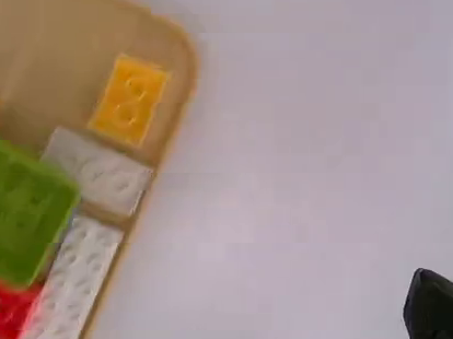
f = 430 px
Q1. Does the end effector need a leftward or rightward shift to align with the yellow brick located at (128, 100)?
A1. left

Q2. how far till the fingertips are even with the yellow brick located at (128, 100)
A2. ~17.0 centimeters

